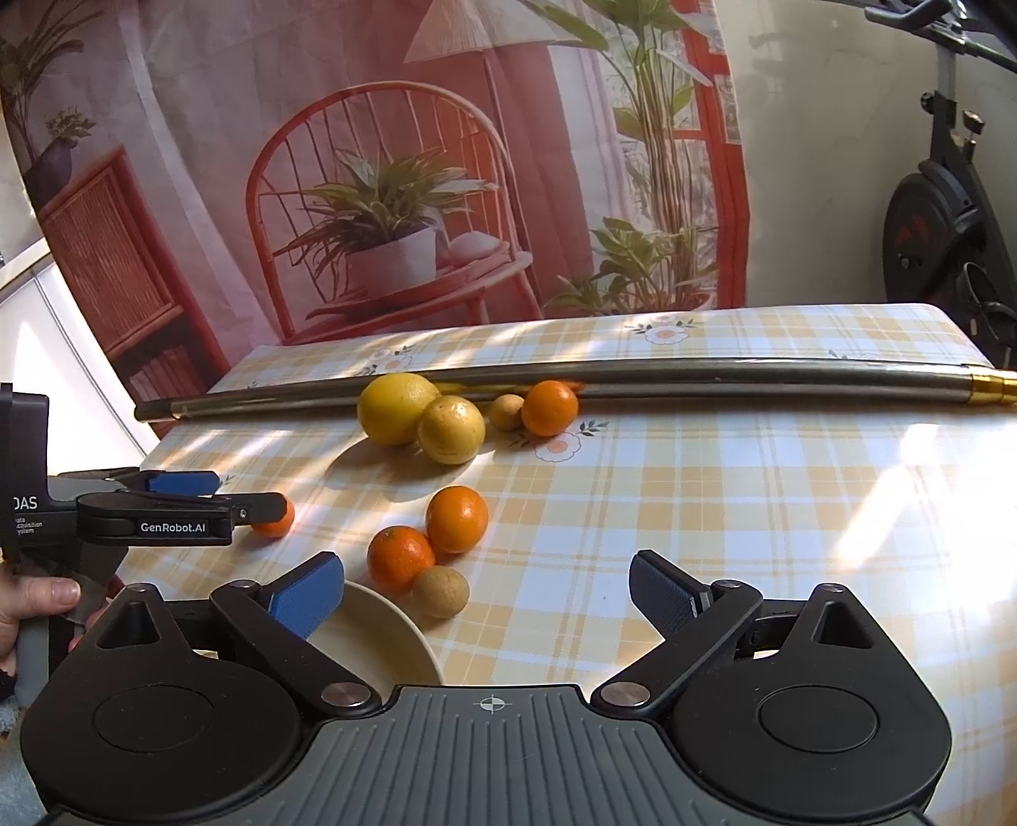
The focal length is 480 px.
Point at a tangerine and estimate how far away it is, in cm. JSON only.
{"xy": [549, 406], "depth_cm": 30.5}
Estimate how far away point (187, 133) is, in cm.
45.3
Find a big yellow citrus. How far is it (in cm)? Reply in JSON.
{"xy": [395, 408], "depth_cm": 32.5}
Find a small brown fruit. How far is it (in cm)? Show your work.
Pixel: (441, 591)
Endpoints: (426, 569), (456, 614)
Apparent span = √((456 − 426)² + (614 − 569)²) = 54 px
Physical span ≈ 2.7 cm
Depth = focal length × physical span ÷ apparent span = 480 × 2.7 ÷ 54 = 24.0 cm
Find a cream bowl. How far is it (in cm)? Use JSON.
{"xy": [388, 635], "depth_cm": 21.0}
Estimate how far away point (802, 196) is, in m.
0.920
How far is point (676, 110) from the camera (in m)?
0.621
